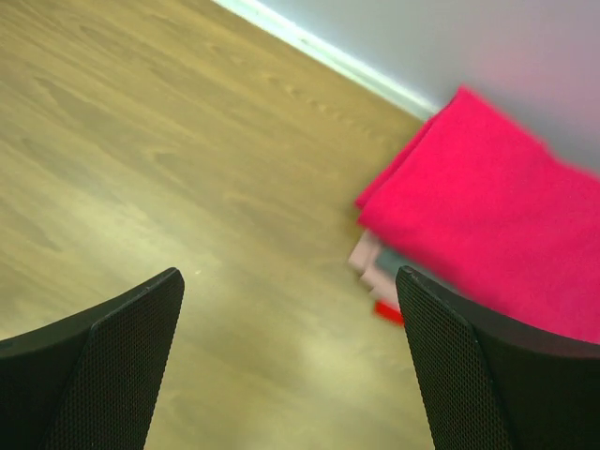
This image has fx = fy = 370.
Compute the depth of the crimson-pink t-shirt seen at 487,206 in camera coordinates. I need it in centimeters. Round it.

37

How do the point at 528,347 and the point at 47,278 compare, which is closer to the camera?

point at 528,347

how about the point at 64,109, is it farther than 30 cm from the camera
Yes or no?

Yes

what depth is the point at 171,381 at
I need it in centimeters. Round it.

38

Estimate the distance that separates the crimson-pink t-shirt seen at 487,206 and the point at 64,109. I need it in centimeters. Round it.

51

Of the two, the point at 73,337 and the point at 167,434, which one is farther back?

point at 167,434

What is the true 3D distance from the point at 379,162 to the point at 528,347? I need it in centimeters. Round it.

42

